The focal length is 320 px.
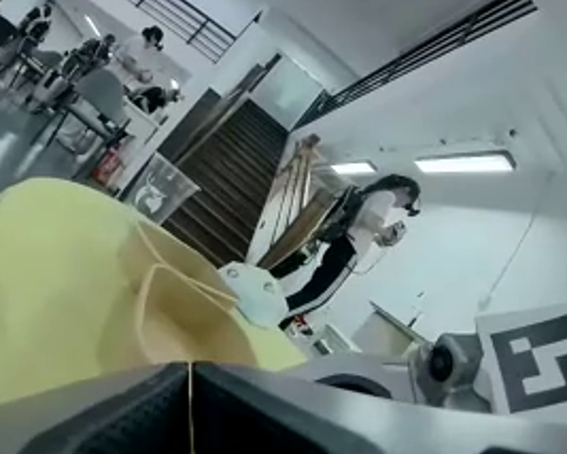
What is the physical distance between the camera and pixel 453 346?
15.6cm

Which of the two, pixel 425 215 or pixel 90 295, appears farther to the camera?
pixel 425 215

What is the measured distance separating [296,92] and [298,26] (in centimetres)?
170.2

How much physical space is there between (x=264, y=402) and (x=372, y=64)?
8.013m

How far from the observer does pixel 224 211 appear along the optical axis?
11.795 feet

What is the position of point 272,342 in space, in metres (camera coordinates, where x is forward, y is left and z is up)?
(0.579, 0.014, -0.211)

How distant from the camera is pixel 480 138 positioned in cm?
296.3

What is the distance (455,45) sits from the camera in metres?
2.905

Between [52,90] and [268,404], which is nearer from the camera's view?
[268,404]

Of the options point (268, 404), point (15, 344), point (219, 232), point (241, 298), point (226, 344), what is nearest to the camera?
point (268, 404)

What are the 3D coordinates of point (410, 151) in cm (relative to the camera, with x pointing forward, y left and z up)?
(404.5, -161.9, 91.5)

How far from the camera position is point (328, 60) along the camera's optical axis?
7.089 m

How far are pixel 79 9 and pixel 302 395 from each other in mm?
7917

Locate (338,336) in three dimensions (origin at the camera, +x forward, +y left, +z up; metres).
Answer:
(2.108, -0.374, -0.705)

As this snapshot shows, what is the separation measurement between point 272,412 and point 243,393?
0.013m

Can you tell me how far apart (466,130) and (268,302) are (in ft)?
10.469

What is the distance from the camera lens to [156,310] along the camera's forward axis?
11.58 inches

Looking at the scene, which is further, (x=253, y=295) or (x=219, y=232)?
(x=219, y=232)

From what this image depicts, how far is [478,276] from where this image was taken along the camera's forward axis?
8.713ft

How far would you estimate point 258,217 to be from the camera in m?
3.985

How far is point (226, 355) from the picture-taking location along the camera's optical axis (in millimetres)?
297

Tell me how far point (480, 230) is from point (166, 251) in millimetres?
3210

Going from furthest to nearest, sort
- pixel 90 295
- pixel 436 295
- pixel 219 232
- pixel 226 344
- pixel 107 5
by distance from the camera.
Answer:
pixel 107 5
pixel 219 232
pixel 436 295
pixel 226 344
pixel 90 295
